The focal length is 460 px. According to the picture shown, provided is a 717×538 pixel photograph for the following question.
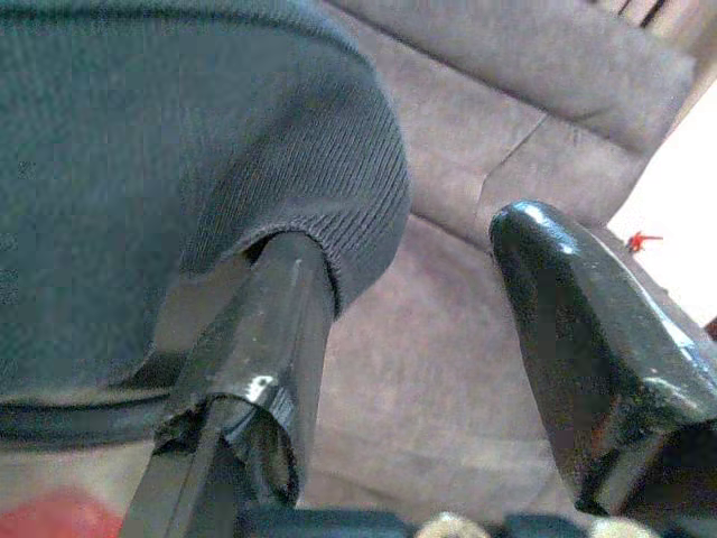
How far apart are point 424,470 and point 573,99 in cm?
77.5

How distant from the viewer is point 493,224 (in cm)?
10.7

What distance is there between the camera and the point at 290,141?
9.8 centimetres

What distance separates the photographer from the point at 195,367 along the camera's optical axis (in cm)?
6.1

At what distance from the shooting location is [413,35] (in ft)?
2.945

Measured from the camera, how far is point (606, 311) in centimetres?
6.3

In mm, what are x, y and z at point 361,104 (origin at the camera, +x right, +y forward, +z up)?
(0, 107, 37)

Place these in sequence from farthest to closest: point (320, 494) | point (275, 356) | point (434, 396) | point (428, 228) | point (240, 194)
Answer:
point (428, 228) > point (320, 494) > point (434, 396) > point (240, 194) > point (275, 356)

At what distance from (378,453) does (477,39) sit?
78.2 centimetres

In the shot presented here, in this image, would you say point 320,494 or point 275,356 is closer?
point 275,356

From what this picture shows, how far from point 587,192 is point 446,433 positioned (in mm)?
636

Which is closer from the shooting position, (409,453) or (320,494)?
(409,453)

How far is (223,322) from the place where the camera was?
0.212ft

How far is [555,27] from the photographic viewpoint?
2.923 feet

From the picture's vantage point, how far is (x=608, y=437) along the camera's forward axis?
61 mm

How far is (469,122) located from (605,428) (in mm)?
916

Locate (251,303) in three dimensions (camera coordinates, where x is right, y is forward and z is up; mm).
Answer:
(-16, 66, -6)

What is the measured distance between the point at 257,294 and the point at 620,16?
3.749 feet

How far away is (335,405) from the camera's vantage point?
0.576m

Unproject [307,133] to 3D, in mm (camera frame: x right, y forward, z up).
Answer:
(-12, 100, 28)

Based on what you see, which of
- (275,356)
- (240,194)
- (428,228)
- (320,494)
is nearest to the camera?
(275,356)

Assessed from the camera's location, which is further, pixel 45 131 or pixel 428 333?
pixel 428 333

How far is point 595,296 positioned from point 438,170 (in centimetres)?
87.3
